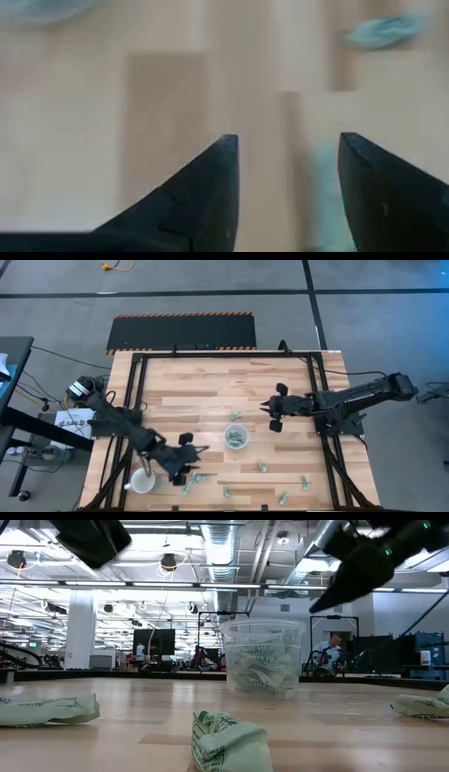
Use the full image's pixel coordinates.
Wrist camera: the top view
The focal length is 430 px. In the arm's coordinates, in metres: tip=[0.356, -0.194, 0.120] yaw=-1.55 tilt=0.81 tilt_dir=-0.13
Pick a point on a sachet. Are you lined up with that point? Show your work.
Sachet: at (324, 224)
Spot straight below the gripper: (240, 219)
Gap right in the image ≈ 0.045 m
Gap up in the image ≈ -0.003 m
Image right, in the arm's axes = (cos(yaw), sin(yaw)) = (cos(-1.55), sin(-1.55)) = (0.021, -1.000)
Image up, in the arm's axes = (-sin(yaw), cos(yaw)) = (1.000, 0.021)
Move = gap right * image right + gap up * image up = 0.045 * (0.021, -1.000) + (-0.003) * (1.000, 0.021) = (-0.002, -0.045) m
New position = tip + move = (0.356, -0.194) + (-0.002, -0.045) = (0.354, -0.239) m
Length of the move = sqrt((-0.002)^2 + (-0.045)^2) = 0.045 m
Lined up (within 0.02 m)? 0.045 >= 0.02, so no
